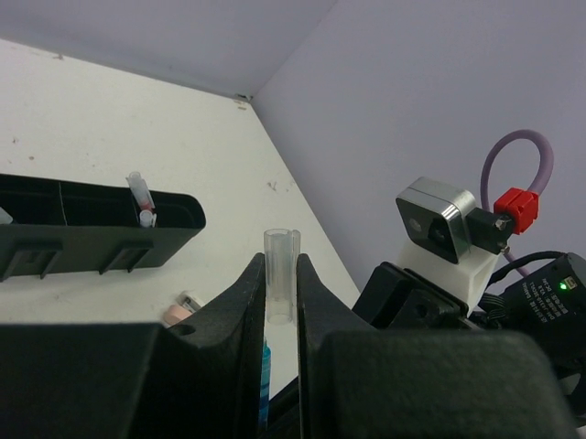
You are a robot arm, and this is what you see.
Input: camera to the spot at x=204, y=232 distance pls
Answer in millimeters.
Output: 562 millimeters
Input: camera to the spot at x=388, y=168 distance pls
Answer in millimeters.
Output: 777 millimeters
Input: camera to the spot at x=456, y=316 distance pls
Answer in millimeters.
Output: 192 millimeters
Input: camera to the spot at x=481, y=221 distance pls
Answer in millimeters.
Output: 185 millimeters
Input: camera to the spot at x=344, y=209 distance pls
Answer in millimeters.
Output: 842 millimeters
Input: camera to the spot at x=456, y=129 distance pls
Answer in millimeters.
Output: 695 millimeters
